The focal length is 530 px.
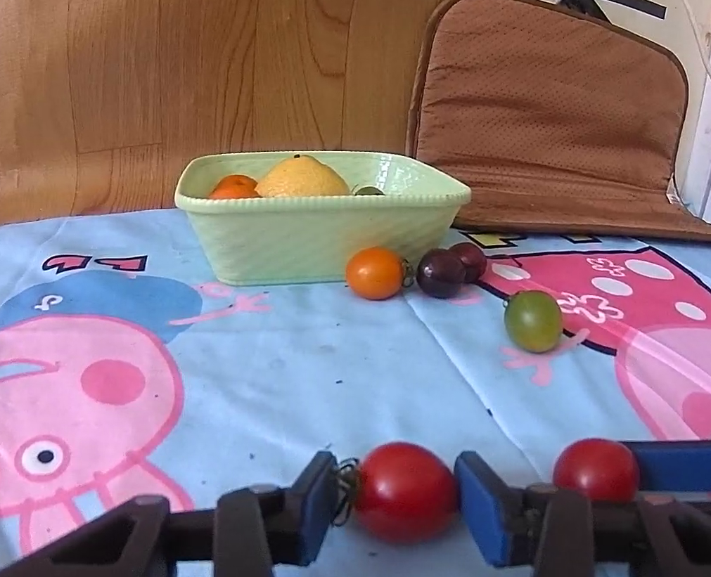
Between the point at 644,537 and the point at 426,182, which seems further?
the point at 426,182

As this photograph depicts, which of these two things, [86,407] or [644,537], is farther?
[86,407]

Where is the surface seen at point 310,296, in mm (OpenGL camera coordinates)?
(-24, -4, -279)

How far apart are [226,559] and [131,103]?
46.4 centimetres

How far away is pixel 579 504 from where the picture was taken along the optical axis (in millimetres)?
88

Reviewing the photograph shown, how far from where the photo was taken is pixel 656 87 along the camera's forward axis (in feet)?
1.766

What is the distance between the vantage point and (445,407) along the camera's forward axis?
19.9 cm

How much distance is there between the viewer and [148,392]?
19.8 centimetres

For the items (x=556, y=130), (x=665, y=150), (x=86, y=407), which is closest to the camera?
(x=86, y=407)

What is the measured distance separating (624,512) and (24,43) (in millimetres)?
539

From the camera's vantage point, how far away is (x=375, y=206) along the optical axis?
0.268 metres

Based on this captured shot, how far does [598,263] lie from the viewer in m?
0.359

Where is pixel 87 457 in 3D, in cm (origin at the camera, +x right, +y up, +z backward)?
(-9.6, -5.7, -16.2)

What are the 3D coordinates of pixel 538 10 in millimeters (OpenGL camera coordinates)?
(181, 296, -469)

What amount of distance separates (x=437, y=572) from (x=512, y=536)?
46 millimetres

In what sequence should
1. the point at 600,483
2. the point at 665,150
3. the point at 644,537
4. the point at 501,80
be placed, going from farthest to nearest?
the point at 665,150
the point at 501,80
the point at 600,483
the point at 644,537

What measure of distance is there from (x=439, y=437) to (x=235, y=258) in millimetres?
152

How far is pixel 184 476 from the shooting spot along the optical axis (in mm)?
159

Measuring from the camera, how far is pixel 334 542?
14.1 centimetres

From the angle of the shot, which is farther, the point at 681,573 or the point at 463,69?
the point at 463,69

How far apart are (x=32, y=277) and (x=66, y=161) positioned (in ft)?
0.653

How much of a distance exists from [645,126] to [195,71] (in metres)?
0.511

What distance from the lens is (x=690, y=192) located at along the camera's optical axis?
61.7 cm
